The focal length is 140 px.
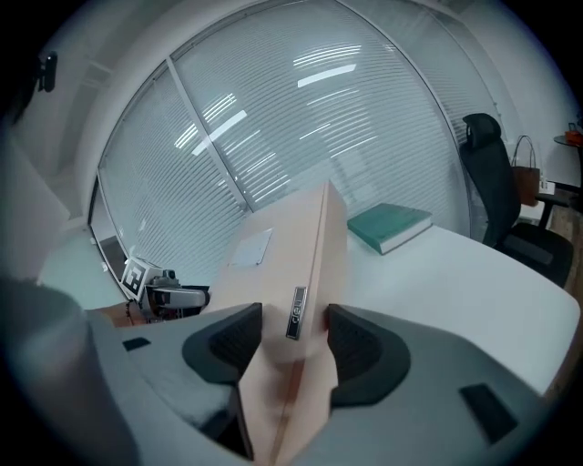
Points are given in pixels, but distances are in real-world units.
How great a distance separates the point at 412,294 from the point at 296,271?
20.8 cm

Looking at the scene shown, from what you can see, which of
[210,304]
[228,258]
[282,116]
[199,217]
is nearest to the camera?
[210,304]

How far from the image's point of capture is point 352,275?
0.30 m

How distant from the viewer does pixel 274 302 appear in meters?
0.11

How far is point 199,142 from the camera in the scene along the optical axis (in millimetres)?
474

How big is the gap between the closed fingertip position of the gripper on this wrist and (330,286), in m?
0.04

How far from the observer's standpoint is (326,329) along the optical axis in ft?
0.33

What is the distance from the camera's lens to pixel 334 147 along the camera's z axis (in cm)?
46.3

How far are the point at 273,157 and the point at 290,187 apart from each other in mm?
133

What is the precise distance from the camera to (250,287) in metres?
0.14

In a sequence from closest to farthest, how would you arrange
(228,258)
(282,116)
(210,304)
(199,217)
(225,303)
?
(225,303) < (210,304) < (228,258) < (282,116) < (199,217)

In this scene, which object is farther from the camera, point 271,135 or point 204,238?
point 204,238

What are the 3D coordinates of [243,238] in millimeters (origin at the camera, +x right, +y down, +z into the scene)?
(-77, 5, 209)

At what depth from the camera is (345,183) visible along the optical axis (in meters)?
0.50

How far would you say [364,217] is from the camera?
1.500ft

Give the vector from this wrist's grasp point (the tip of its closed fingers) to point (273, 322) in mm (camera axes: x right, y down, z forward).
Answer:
(-9, 22, -2)

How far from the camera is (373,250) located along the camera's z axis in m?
0.33

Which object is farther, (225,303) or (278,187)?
(278,187)

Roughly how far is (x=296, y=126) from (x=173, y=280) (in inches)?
24.45

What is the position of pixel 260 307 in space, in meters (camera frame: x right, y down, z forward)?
(-0.027, 0.059, 0.104)

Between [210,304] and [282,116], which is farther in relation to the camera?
[282,116]

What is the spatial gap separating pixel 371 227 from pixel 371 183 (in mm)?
239

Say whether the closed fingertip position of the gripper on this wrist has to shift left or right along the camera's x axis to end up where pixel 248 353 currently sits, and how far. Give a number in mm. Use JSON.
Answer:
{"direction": "left", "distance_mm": 26}

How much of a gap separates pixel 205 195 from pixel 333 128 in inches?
23.74

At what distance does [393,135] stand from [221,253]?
0.93 metres

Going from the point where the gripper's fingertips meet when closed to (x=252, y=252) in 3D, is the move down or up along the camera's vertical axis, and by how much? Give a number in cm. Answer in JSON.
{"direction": "up", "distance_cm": 3.2}

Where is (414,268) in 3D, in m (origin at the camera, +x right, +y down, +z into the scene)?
(0.231, 0.064, 0.208)
